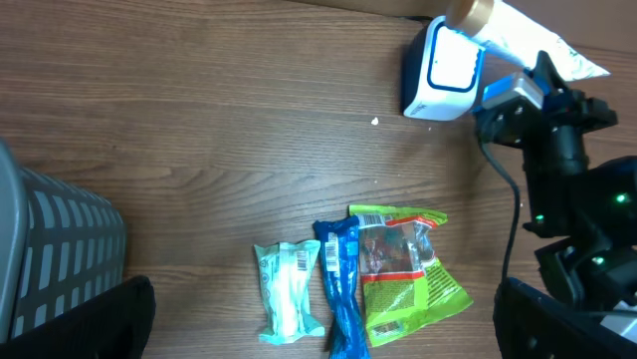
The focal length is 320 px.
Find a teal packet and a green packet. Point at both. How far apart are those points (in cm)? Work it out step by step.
Teal packet: at (286, 259), depth ~ 39.7 cm
Green packet: at (414, 295), depth ~ 41.9 cm
Gap across the image ~ 17.3 cm
Depth gap = 41.9 - 39.7 = 2.2 cm
Total distance = sqrt(gap across the image**2 + depth gap**2) = sqrt(17.3**2 + 2.2**2) = 17.4 cm
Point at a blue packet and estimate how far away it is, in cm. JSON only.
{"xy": [336, 233], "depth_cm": 42.4}
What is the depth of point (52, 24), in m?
0.404
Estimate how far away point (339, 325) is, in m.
0.402
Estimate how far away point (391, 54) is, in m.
0.495
